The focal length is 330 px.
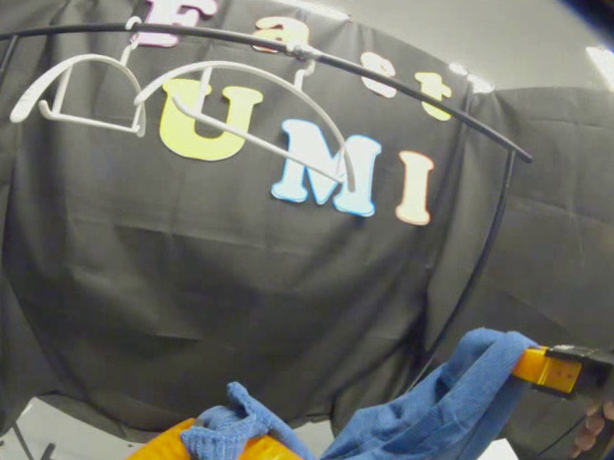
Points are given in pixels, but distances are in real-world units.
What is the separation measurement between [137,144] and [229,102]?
1.173 feet

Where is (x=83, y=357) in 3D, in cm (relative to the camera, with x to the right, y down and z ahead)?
(-78.8, 54.1, 86.2)

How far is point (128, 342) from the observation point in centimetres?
90.5

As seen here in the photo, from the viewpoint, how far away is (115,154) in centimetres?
85.7

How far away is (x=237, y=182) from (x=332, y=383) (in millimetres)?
940

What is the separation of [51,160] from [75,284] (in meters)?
0.499

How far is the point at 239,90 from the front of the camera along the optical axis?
3.309ft

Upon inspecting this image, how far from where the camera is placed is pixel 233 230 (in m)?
0.994

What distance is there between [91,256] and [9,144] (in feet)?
1.805

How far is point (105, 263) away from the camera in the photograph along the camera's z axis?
2.835 ft

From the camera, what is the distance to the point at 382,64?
116.3 centimetres

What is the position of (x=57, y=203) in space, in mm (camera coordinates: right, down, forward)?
(-784, -120, 789)

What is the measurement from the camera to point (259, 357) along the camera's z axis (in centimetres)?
104.3

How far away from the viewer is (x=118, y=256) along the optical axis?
2.882ft

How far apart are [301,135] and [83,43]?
93.0 cm

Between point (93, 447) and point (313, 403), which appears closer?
point (93, 447)

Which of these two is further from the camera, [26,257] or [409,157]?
[409,157]

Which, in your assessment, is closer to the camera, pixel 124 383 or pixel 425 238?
pixel 124 383

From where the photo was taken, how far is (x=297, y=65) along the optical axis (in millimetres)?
1083

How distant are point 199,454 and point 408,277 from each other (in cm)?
122.2

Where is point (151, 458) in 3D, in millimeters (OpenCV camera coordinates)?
(-47, 94, 76)
